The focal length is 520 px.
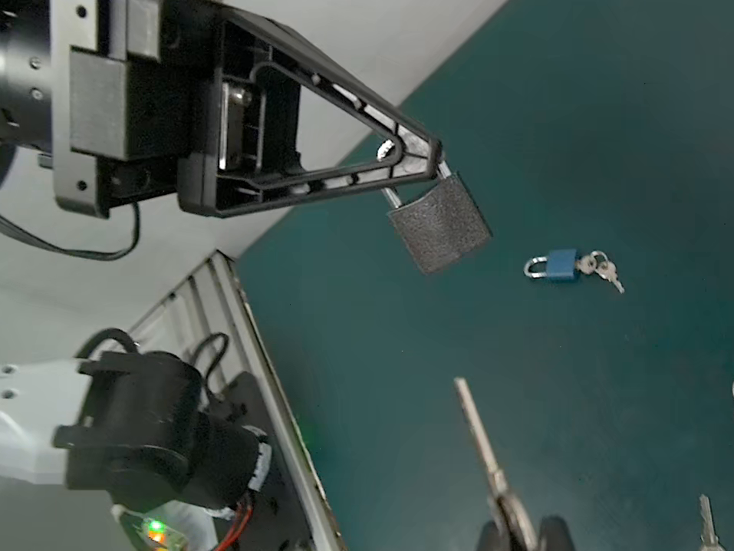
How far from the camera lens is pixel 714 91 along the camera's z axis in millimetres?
395

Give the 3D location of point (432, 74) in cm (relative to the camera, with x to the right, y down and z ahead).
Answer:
(8.9, -25.3, 69.2)

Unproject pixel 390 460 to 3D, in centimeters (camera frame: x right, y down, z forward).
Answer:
(2.3, 13.6, 42.6)

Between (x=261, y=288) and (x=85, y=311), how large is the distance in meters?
0.231

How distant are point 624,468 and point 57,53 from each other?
0.327 meters

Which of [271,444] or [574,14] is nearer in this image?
[271,444]

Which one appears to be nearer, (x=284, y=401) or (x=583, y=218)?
(x=583, y=218)

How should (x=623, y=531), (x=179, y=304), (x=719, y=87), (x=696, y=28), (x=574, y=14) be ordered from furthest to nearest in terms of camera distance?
(x=179, y=304), (x=574, y=14), (x=696, y=28), (x=719, y=87), (x=623, y=531)

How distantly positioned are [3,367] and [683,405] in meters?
0.439

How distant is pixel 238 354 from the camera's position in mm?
619

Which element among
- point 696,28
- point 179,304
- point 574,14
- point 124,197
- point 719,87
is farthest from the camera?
point 179,304

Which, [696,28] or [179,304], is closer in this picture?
[696,28]

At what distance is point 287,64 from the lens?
0.191 m

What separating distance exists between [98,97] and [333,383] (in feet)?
1.208

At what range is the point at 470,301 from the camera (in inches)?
17.88

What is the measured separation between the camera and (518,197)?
1.578ft

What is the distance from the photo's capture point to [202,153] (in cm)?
19.9

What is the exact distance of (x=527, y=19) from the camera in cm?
62.8

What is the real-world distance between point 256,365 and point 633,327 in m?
0.387

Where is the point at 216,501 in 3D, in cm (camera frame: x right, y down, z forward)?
(-10.8, 16.5, 46.7)

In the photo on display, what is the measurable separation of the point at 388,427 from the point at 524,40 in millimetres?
456

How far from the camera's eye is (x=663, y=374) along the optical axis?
12.39 inches

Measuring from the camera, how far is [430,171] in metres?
0.193
